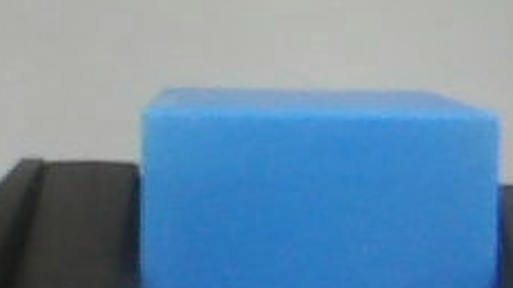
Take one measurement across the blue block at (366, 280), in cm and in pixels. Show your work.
Physical size ~ 4.1 cm
Opposite edges: (143, 280), (494, 280)
Size in pixels = 494 - 143 = 351 px
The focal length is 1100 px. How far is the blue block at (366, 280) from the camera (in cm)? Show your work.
Distance = focal length * physical size / size in pixels = 1100 * 4.1 / 351 = 12.8 cm
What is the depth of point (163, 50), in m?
1.35
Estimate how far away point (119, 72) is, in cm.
132.3
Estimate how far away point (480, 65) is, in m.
1.40
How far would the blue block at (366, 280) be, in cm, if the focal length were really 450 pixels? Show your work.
Distance = focal length * physical size / size in pixels = 450 * 4.1 / 351 = 5.3 cm
